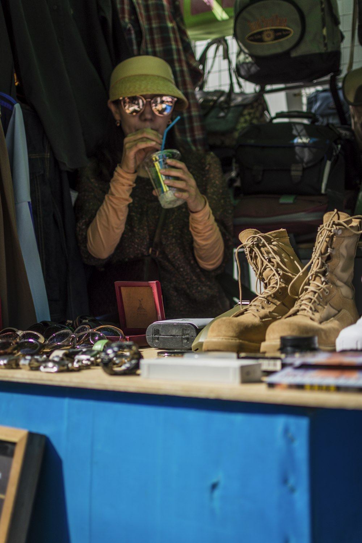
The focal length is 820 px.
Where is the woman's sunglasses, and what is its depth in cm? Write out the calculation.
Position in the image: (155, 102)
Edge pixels: (121, 103), (174, 105)
Size in pixels = √((174 − 121)² + (105 − 103)²) = 53 px
Real size ≈ 15.4 cm
Depth = focal length × real size ÷ size in pixels = 820 × 15.4 ÷ 53 = 238.3 cm
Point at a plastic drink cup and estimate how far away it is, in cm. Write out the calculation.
Position in the image: (160, 178)
Edge pixels: (158, 151), (168, 207)
Size in pixels = √((168 − 158)² + (207 − 151)²) = 57 px
Real size ≈ 15.3 cm
Depth = focal length × real size ÷ size in pixels = 820 × 15.3 ÷ 57 = 220.1 cm
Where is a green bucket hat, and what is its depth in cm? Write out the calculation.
Position in the image: (145, 80)
Edge pixels: (112, 73), (184, 96)
Size in pixels = √((184 − 112)² + (96 − 73)²) = 76 px
Real size ≈ 22.4 cm
Depth = focal length × real size ÷ size in pixels = 820 × 22.4 ÷ 76 = 241.7 cm
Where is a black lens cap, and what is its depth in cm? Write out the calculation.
Position in the image: (298, 344)
Edge pixels: (280, 345), (317, 342)
Size in pixels = √((317 − 280)² + (345 − 342)²) = 37 px
Real size ≈ 6.4 cm
Depth = focal length × real size ÷ size in pixels = 820 × 6.4 ÷ 37 = 141.8 cm
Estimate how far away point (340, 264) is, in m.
1.59
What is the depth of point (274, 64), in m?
2.71
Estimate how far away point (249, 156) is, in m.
2.58
